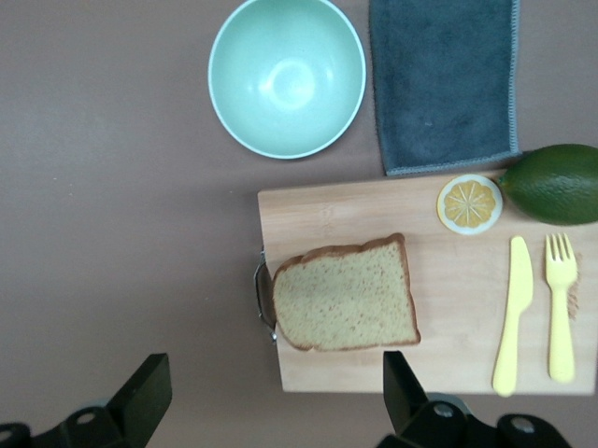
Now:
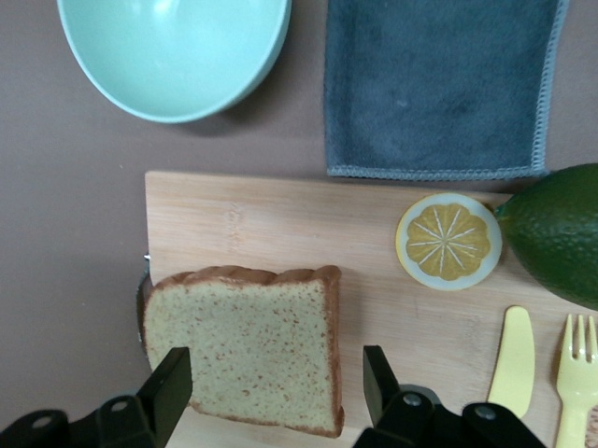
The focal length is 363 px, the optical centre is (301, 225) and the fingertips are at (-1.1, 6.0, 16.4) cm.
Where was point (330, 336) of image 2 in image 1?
[406, 277]
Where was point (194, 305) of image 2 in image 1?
[310, 276]
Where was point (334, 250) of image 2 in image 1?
[397, 222]
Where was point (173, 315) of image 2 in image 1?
[295, 286]
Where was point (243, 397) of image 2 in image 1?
[351, 332]
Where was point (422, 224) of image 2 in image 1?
[453, 196]
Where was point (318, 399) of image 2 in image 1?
[402, 320]
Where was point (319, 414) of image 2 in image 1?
[404, 331]
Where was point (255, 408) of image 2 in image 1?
[360, 337]
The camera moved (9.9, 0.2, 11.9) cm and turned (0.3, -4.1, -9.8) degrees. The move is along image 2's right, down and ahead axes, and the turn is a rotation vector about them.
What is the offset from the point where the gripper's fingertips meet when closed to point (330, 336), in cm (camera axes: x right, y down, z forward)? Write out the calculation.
In image 1: (406, 277)
Lens distortion: small
With the camera's turn undone = (406, 277) rotated by (-0.3, 4.1, 9.8) degrees = (424, 300)
Parallax in x = 424 - 330 = 94 px
Pixels from centre = 424 - 301 = 123 px
Depth = (focal length × move right - pixels from centre × move ahead) / parallax = (363 × 9.9 - 123 × 11.9) / 94 = (3593.7 - 1463.7) / 94 = 2130 / 94 = 22.7 cm
Right of the camera = (x - centre x) × depth / focal length = (330 - 301) × 22.7 / 363 = 1.8 cm
Down from the camera = (y - centre y) × depth / focal length = (336 - 225) × 22.7 / 363 = 6.9 cm
From the fingertips = (right, down, depth) - fingertips = (1.8, 6.9, 22.7) - (-1.1, 6.0, 16.4) = (2.9, 0.9, 6.3) cm
Would closing now pinch that exact spot? no
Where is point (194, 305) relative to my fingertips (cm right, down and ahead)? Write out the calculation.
In image 1: (310, 276)
Lens distortion: small
With the camera's turn undone = (310, 276) rotated by (-0.3, 4.1, 9.8) degrees = (327, 281)
Parallax in x = 327 - 194 = 133 px
Pixels from centre = 327 - 301 = 26 px
Depth = (focal length × move right - pixels from centre × move ahead) / parallax = (363 × 9.9 - 26 × 11.9) / 133 = (3593.7 - 309.4) / 133 = 3284.3 / 133 = 24.7 cm
Right of the camera = (x - centre x) × depth / focal length = (194 - 301) × 24.7 / 363 = -7.3 cm
Down from the camera = (y - centre y) × depth / focal length = (305 - 225) × 24.7 / 363 = 5.4 cm
From the fingertips = (right, down, depth) - fingertips = (-7.3, 5.4, 24.7) - (-1.1, 6.0, 16.4) = (-6.2, -0.6, 8.3) cm
Would closing now pinch that exact spot? no
